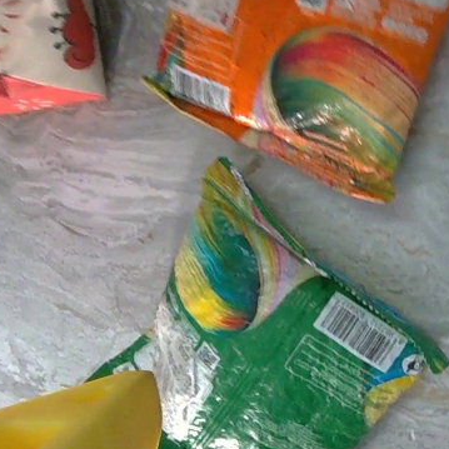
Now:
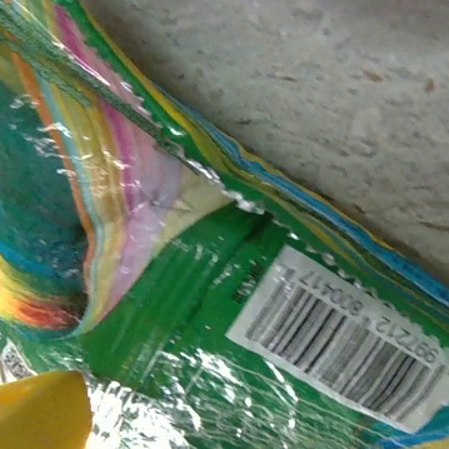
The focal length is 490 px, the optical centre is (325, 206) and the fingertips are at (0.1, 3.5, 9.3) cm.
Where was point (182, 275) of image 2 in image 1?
[296, 302]
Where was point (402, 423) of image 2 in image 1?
[380, 366]
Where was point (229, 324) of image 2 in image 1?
[314, 320]
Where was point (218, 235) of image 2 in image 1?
[311, 287]
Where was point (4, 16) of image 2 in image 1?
[235, 207]
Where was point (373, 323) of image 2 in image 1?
[369, 321]
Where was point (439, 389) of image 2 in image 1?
[395, 348]
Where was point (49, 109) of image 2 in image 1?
[252, 240]
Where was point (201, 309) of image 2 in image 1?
[303, 315]
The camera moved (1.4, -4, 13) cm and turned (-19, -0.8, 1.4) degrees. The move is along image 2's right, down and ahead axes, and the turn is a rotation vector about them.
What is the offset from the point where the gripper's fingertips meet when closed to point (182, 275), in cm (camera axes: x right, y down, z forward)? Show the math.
Same point in image 1: (296, 302)
Lens distortion: small
Without the rotation = (296, 302) rotated by (19, 0.8, -1.4) degrees = (304, 138)
Disparity in y = 138 - 275 = -137 px
Pixels from centre = 138 - 206 = -68 px
Depth = (focal length * move down - pixels from centre * move ahead) / disparity = (490 * (-4) - (-68) * 13) / (-137) = (-1960 - (-884)) / (-137) = -1076 / (-137) = 7.9 cm
Right of the camera = (x - centre x) * depth / focal length = (182 - 325) * 7.9 / 490 = -2.3 cm
Down from the camera = (y - centre y) * depth / focal length = (275 - 206) * 7.9 / 490 = 1.1 cm
From the fingertips = (right, down, depth) - fingertips = (-2.3, 1.1, 7.9) - (0.1, 3.5, 9.3) = (-2.4, -2.4, -1.4) cm
If I closed now, would that point be between the fingertips? no
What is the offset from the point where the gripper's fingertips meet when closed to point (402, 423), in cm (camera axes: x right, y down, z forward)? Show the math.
Same point in image 1: (380, 366)
Lens distortion: small
Without the rotation = (380, 366) rotated by (19, 0.8, -1.4) degrees = (386, 197)
Disparity in y = 197 - 423 = -226 px
Pixels from centre = 197 - 206 = -9 px
Depth = (focal length * move down - pixels from centre * move ahead) / disparity = (490 * (-4) - (-9) * 13) / (-226) = (-1960 - (-117)) / (-226) = -1843 / (-226) = 8.2 cm
Right of the camera = (x - centre x) * depth / focal length = (402 - 325) * 8.2 / 490 = 1.3 cm
Down from the camera = (y - centre y) * depth / focal length = (423 - 206) * 8.2 / 490 = 3.6 cm
From the fingertips = (right, down, depth) - fingertips = (1.3, 3.6, 8.2) - (0.1, 3.5, 9.3) = (1.2, 0.1, -1.1) cm
If I closed now, would that point be between the fingertips? yes
